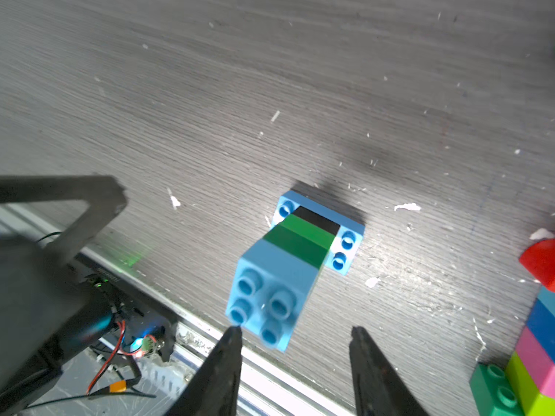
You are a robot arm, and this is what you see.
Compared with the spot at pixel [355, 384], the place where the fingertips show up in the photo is higher.
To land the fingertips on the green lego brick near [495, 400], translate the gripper 4.7 inches to the right, 3.2 inches down and 0.8 inches forward.
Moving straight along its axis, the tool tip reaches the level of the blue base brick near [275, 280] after 0.6 inches.
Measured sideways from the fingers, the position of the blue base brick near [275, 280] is 0.4 inches to the left.
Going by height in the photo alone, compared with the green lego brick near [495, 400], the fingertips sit higher.
